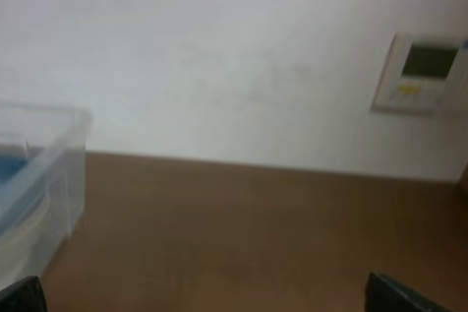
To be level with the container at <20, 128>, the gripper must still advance 32.7 cm.
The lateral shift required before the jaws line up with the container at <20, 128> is 23.3 cm to the left.
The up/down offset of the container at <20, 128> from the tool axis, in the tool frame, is 4.4 cm down.
